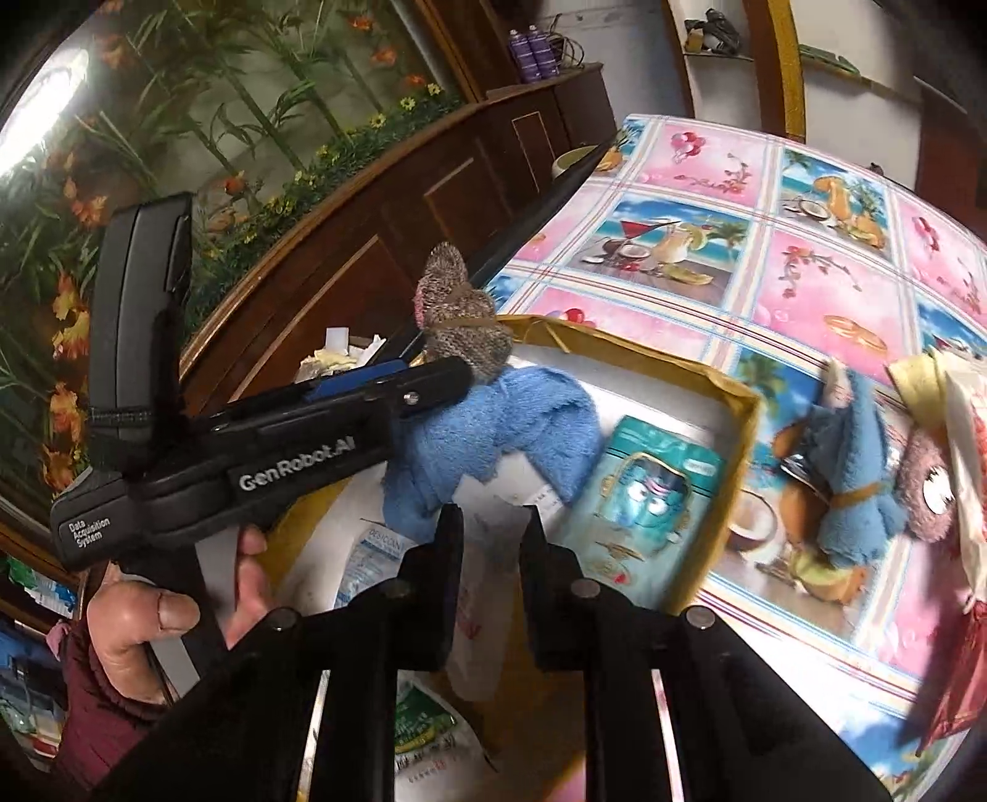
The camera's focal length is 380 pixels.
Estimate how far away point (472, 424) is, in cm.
17.1
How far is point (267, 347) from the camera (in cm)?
76.4
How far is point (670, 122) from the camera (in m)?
0.30
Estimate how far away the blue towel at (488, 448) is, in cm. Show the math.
Real size ≈ 11.0 cm
Opposite edges: (385, 476), (597, 419)
Apparent size = √((597 − 385)² + (476 − 419)²) = 220 px
Distance from the camera = focal length × real size / apparent size = 380 × 11.0 / 220 = 19.0 cm
